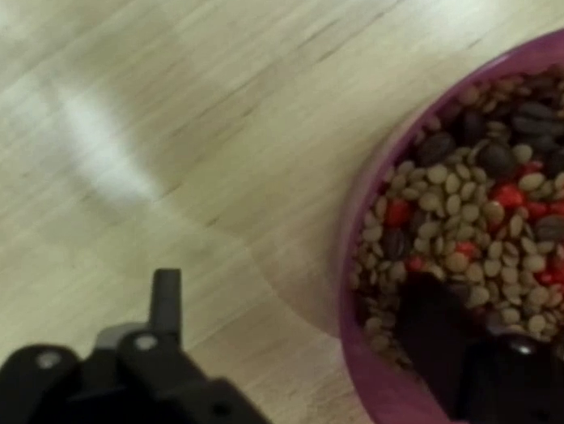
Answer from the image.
Prompt: Estimate the camera's range to point (504, 324). (Unit: m) No need to be exact. Digits only.
Response: 0.17

Prompt: How far from the camera would you say point (554, 394) is, in m? No need to be exact. Digits only.
Response: 0.11

Prompt: From where this photo was taken, how far away is point (449, 256), in m? No need to be exact. Digits only.
Response: 0.17

Prompt: Estimate the camera's range to point (4, 198). (Unit: m) No need to be exact. Digits only.
Response: 0.17

